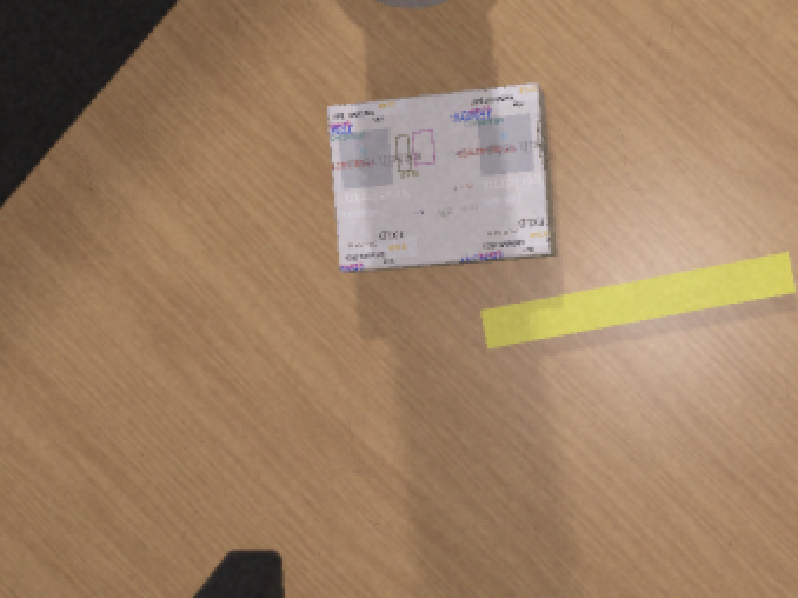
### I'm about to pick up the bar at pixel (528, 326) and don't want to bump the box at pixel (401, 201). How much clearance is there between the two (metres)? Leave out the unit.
0.02

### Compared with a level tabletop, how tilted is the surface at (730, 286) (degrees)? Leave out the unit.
0

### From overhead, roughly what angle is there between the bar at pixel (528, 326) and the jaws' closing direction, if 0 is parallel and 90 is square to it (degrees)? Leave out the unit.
10

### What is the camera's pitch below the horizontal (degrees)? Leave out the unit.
76

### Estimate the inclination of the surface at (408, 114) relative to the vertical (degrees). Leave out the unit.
90

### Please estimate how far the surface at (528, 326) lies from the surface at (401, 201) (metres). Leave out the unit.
0.08

